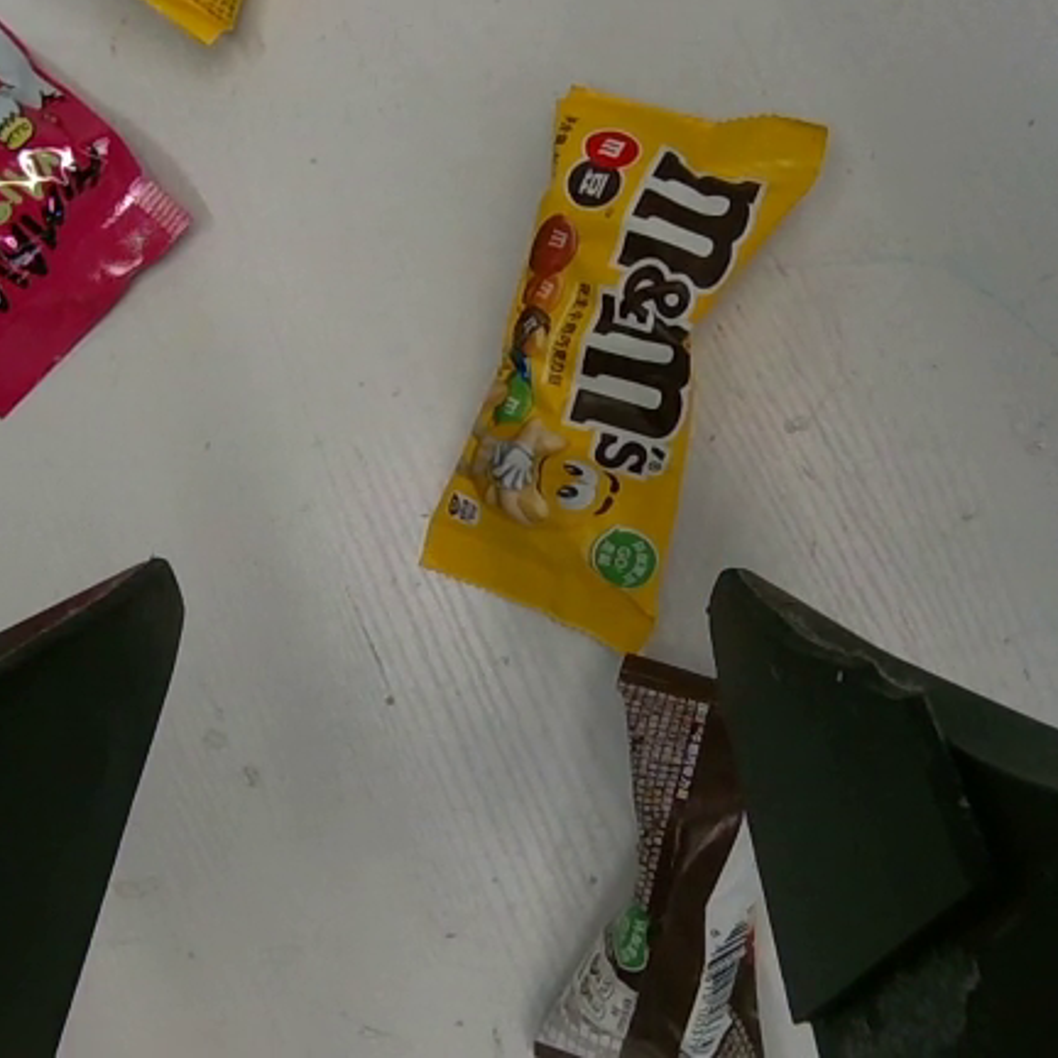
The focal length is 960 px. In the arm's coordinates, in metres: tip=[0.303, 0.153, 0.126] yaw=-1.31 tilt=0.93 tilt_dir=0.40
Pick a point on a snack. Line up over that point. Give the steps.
Snack: pixel (28, 214)
Where the gripper would land: (529, 562)
Error right in the picture ≈ -0.146 m
Error up in the picture ≈ 0.097 m
Picture right, in the arm's axes = (cos(yaw), sin(yaw)) = (cos(-1.31), sin(-1.31)) = (0.258, -0.966)
Picture up, in the arm's axes = (-sin(yaw), cos(yaw)) = (0.966, 0.258)
Move = error right × picture right + error up × picture up = -0.146 × (0.258, -0.966) + 0.097 × (0.966, 0.258) = (0.056, 0.166) m
New position = tip + move = (0.303, 0.153) + (0.056, 0.166) = (0.359, 0.319) m
Length of the move = √(0.056² + 0.166²) = 0.175 m
Lined up to begin with (within 0.02 m)? 0.175 ≥ 0.02, so no
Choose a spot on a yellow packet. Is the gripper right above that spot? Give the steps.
Yellow packet: pixel (557, 513)
Where the gripper would land: (529, 562)
Error right in the picture ≈ 0.007 m
Error up in the picture ≈ 0.012 m
Picture right, in the arm's axes = (cos(yaw), sin(yaw)) = (cos(-1.31), sin(-1.31)) = (0.258, -0.966)
Picture up, in the arm's axes = (-sin(yaw), cos(yaw)) = (0.966, 0.258)
Move = error right × picture right + error up × picture up = 0.007 × (0.258, -0.966) + 0.012 × (0.966, 0.258) = (0.013, -0.004) m
New position = tip + move = (0.303, 0.153) + (0.013, -0.004) = (0.316, 0.149) m
Length of the move = √(0.013² + (-0.004)²) = 0.014 m
Lined up (within 0.02 m)? 0.014 < 0.02, so yes
